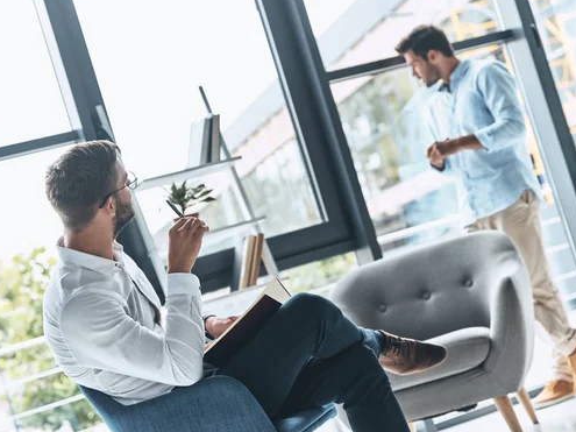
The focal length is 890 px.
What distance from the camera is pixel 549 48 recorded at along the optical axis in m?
4.23

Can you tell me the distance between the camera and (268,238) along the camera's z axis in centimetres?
368

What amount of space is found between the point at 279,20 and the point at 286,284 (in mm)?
1128

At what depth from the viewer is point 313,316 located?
2.19 m

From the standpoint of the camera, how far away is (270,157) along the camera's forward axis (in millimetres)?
3781

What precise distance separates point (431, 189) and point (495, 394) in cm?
125

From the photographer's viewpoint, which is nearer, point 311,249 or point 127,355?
point 127,355

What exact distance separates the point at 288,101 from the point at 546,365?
1695 mm

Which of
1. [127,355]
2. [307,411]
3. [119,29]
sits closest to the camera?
[127,355]

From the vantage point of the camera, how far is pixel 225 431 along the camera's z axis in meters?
2.09

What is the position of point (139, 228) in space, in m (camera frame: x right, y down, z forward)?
(-0.57, 0.05, 3.39)

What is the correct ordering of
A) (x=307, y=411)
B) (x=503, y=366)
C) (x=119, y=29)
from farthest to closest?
1. (x=119, y=29)
2. (x=503, y=366)
3. (x=307, y=411)

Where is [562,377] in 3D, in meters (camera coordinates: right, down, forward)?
(1.18, 0.70, 3.82)

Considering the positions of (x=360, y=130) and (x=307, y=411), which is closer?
(x=307, y=411)

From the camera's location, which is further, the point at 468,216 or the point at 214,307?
the point at 468,216

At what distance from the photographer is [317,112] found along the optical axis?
3.84m

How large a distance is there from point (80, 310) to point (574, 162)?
2.87m

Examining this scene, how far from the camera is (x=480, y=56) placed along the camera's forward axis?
167 inches

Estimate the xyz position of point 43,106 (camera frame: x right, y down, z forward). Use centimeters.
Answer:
(-94, -42, 344)

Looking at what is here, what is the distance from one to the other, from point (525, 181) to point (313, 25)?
1128 millimetres

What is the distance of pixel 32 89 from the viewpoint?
3.43 meters

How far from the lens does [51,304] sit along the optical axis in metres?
2.03

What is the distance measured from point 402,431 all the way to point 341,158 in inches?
67.7
